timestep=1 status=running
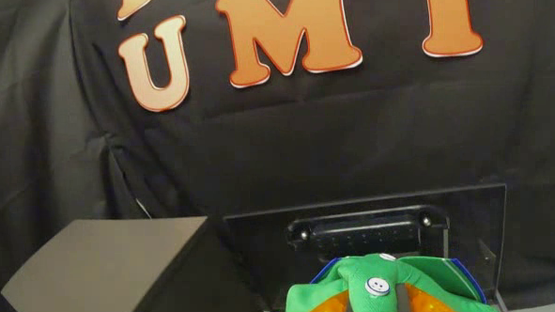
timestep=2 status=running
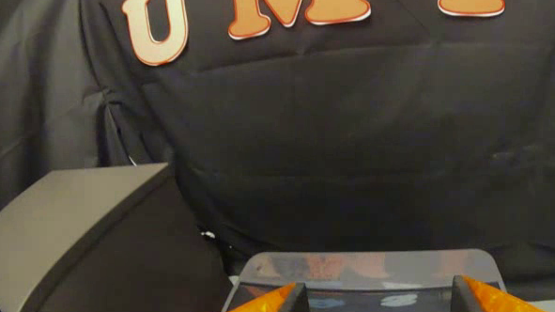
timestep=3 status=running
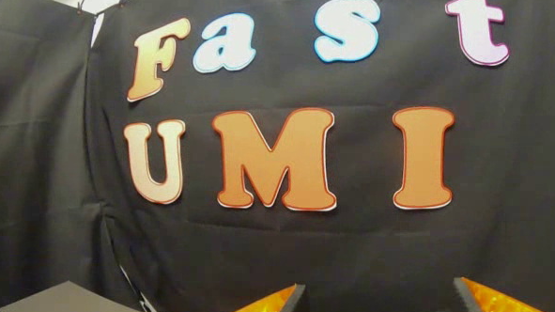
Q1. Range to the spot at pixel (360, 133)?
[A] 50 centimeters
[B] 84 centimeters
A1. [B] 84 centimeters

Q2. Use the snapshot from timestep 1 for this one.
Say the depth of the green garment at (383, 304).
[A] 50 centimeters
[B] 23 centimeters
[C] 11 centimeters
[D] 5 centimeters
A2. [C] 11 centimeters

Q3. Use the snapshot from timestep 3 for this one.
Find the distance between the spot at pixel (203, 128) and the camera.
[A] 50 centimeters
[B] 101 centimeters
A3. [B] 101 centimeters

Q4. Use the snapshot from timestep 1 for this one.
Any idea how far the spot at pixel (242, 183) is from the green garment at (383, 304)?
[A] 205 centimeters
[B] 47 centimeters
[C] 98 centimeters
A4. [C] 98 centimeters

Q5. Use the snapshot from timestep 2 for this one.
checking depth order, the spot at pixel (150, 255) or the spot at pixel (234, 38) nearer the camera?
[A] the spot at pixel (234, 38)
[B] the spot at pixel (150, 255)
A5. [B] the spot at pixel (150, 255)

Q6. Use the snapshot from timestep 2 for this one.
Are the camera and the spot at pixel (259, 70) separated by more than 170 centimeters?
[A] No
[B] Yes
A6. [A] No

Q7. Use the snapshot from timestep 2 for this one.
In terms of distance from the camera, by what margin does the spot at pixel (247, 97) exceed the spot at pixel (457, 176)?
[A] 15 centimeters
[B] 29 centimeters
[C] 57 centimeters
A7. [A] 15 centimeters

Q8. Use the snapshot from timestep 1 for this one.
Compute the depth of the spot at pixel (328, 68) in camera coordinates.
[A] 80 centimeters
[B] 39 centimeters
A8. [A] 80 centimeters

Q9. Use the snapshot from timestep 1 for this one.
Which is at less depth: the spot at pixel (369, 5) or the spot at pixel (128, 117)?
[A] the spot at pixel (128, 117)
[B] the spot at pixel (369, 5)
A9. [B] the spot at pixel (369, 5)

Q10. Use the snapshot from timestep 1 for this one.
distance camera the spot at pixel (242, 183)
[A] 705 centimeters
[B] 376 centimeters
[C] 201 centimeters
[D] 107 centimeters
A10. [D] 107 centimeters

